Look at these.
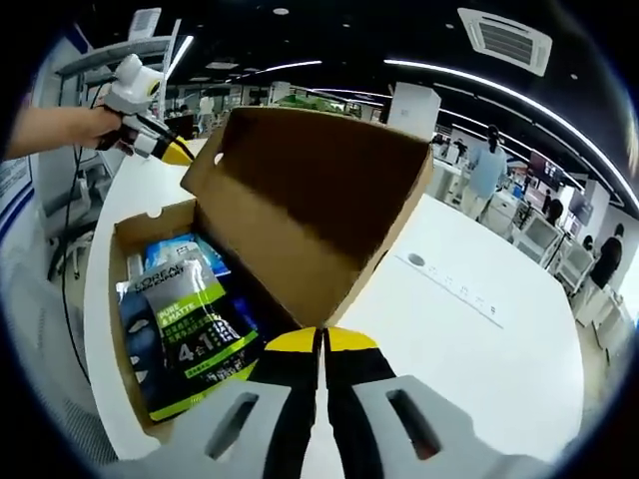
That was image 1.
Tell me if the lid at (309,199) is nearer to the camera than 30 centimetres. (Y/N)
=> Y
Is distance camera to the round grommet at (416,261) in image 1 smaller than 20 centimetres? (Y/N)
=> N
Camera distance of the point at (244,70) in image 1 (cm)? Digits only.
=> 455.8
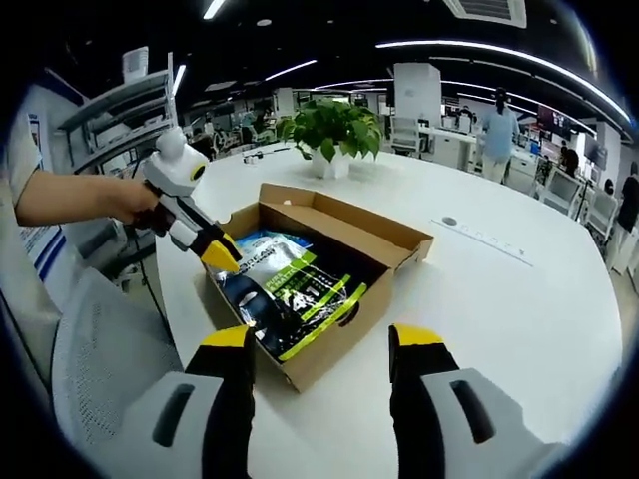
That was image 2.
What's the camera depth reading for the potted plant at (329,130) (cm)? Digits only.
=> 61.5
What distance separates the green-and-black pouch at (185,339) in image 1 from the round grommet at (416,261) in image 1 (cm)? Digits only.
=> 42.8
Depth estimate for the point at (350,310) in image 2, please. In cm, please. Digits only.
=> 18.8
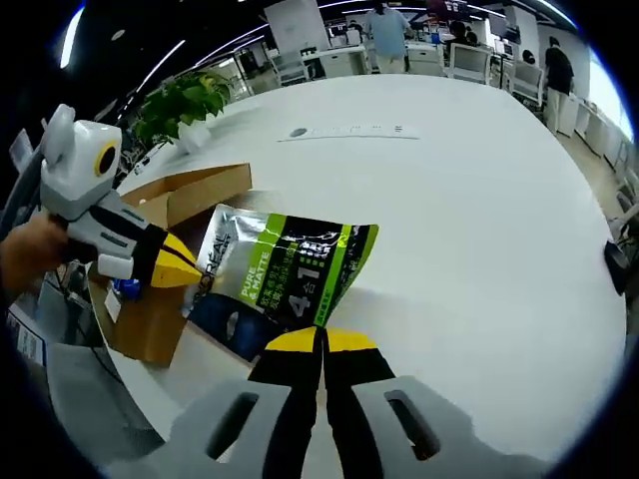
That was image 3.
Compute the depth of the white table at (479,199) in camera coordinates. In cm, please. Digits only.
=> 20.8
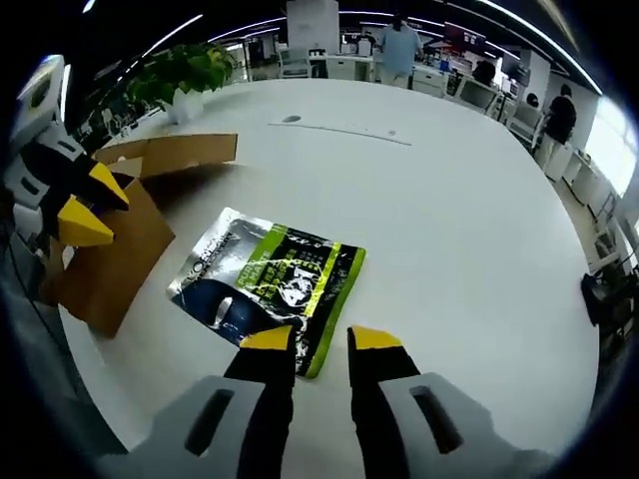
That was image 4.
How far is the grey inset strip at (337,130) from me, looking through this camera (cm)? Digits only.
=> 35.6
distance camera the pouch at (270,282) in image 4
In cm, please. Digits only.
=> 17.2
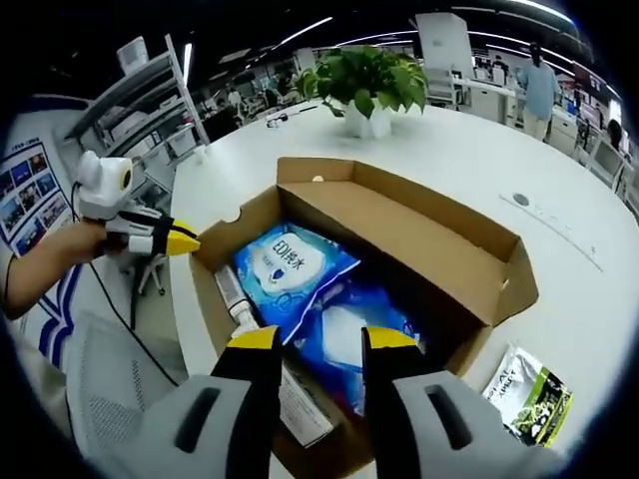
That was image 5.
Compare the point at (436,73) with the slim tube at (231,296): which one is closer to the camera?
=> slim tube at (231,296)
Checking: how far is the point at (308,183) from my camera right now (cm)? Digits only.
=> 31.2
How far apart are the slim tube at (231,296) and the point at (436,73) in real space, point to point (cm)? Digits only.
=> 344.5
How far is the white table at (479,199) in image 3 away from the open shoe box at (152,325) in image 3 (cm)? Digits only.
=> 41.6
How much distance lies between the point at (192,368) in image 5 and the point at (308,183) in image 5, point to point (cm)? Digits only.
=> 31.8
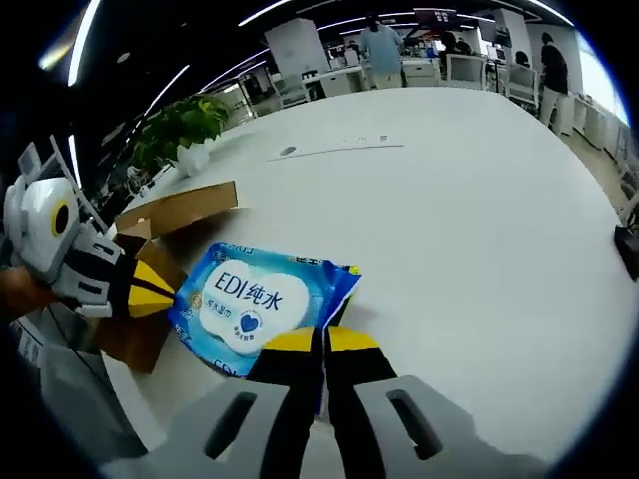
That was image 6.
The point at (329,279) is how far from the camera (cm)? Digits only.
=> 14.4
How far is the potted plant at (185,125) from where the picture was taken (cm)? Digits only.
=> 51.2
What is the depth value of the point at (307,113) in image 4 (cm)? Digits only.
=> 42.1
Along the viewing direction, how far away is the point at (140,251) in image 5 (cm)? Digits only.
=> 17.8
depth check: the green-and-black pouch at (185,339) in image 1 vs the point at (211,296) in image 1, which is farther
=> point at (211,296) in image 1
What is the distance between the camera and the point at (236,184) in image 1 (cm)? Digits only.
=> 23.9
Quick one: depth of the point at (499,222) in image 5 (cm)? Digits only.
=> 24.6
